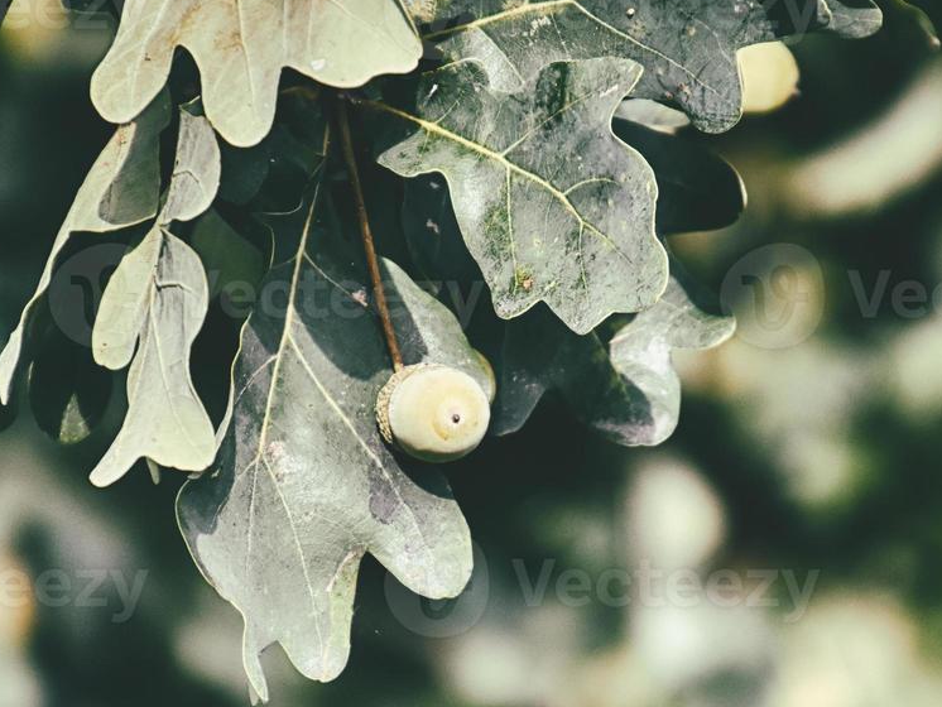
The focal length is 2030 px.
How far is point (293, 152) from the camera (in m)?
0.310
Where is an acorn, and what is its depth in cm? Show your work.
Location: (433, 412)
Edge pixels: (376, 404), (491, 419)
Span in pixels = sqrt((491 - 376)**2 + (419 - 404)**2) = 116 px
Real span ~ 1.7 cm
Distance = focal length * real span / span in pixels = 2030 * 1.7 / 116 = 29.8 cm
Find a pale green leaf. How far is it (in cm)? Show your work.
Location: (322, 452)
Edge pixels: (307, 674), (315, 178)
Span in pixels = sqrt((315 - 307)**2 + (674 - 178)**2) = 496 px
Real span ~ 7.4 cm
Distance = focal length * real span / span in pixels = 2030 * 7.4 / 496 = 30.3 cm
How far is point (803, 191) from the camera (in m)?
0.402
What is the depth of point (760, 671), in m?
0.413
